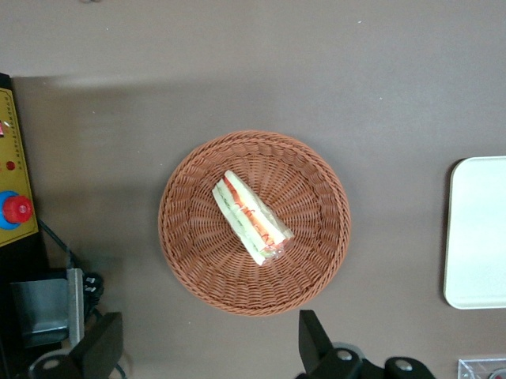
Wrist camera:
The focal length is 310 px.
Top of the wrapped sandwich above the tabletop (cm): 12.6
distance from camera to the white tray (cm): 52.8
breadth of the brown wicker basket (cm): 28.9
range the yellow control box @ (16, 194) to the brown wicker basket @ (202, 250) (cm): 29.6
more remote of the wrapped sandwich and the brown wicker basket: brown wicker basket
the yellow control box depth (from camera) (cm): 46.6
